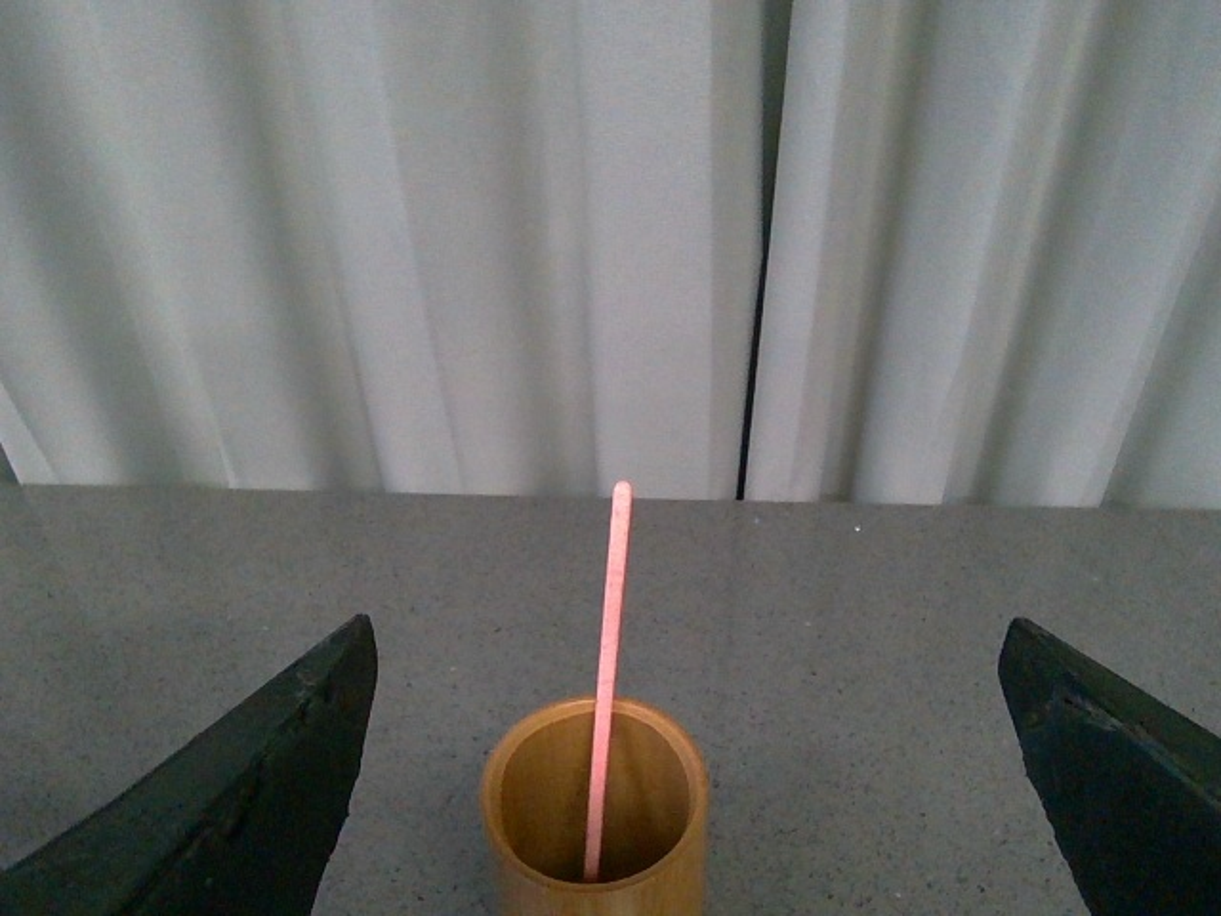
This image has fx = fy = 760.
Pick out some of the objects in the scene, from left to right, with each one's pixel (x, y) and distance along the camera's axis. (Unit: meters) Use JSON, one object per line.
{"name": "white curtain", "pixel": [403, 245], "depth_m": 0.550}
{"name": "brown cup", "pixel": [535, 781], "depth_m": 0.292}

